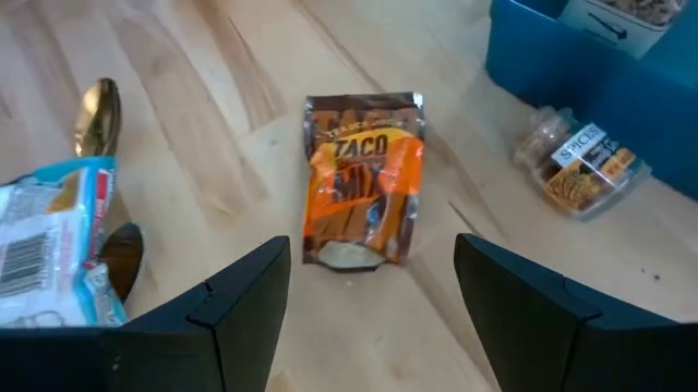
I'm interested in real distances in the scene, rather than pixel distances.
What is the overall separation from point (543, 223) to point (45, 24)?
1.397 ft

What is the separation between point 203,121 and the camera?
0.253 metres

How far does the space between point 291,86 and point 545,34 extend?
0.525ft

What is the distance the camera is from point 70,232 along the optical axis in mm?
185

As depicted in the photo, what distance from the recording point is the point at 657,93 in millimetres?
162

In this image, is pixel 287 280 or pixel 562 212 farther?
pixel 562 212

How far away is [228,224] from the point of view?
22.4cm

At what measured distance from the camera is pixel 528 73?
0.677 ft

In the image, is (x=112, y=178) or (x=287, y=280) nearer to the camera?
(x=287, y=280)

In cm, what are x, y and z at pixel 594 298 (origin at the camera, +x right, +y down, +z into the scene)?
(4.6, 2.0, 6.6)

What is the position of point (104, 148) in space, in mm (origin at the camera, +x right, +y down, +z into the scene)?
(-164, -30, 236)

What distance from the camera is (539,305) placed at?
68 millimetres

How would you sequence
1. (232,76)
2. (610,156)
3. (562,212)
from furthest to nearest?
(232,76), (562,212), (610,156)

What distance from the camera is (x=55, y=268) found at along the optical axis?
0.575 ft

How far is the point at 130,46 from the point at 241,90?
114mm

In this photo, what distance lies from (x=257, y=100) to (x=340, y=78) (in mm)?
61

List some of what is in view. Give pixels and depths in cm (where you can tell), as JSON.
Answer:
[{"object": "packet", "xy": [362, 179], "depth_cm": 19.9}, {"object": "small clear jar", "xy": [579, 161]}]

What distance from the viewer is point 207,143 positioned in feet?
0.809
